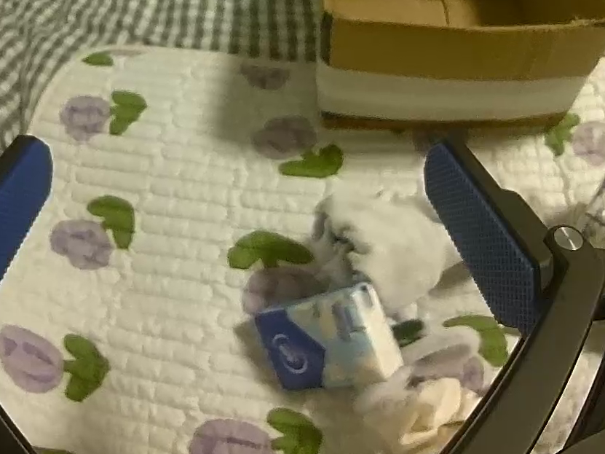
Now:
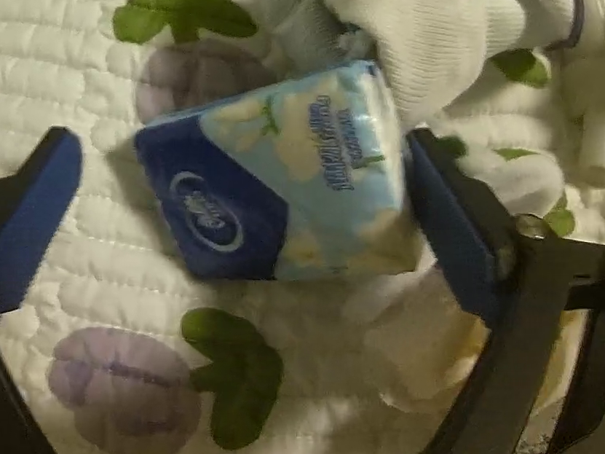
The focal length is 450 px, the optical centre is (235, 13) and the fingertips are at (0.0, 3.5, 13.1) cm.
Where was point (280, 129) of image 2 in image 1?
[320, 315]
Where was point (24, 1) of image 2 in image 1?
[171, 243]
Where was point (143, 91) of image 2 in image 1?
[247, 296]
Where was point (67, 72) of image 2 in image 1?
[201, 286]
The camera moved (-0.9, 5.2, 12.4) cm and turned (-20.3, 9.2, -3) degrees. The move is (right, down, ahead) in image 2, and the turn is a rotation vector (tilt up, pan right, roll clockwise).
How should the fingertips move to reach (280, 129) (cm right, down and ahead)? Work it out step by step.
In image 1: (320, 315)
Lens distortion: too large to triangulate
Depth by eye ≈ 9.7 cm
Right of the camera = (x − centre x) × depth ÷ focal length = (280 − 235) × 9.7 ÷ 450 = 1.0 cm
Down from the camera = (y − centre y) × depth ÷ focal length = (129 − 13) × 9.7 ÷ 450 = 2.5 cm
From the fingertips = (right, down, depth) − fingertips = (1.0, 2.5, 9.7) − (0.0, 3.5, 13.1) = (1.0, -1.0, -3.4) cm
Between the fingers? maybe
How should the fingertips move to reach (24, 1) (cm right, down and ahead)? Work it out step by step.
In image 1: (171, 243)
Lens distortion: too large to triangulate
Depth by eye ≈ 16.4 cm
Right of the camera ≈ -8.3 cm
Down from the camera ≈ -0.5 cm
From the fingertips = (right, down, depth) − fingertips = (-8.3, -0.5, 16.4) − (0.0, 3.5, 13.1) = (-8.3, -4.0, 3.3) cm
Between the fingers? no
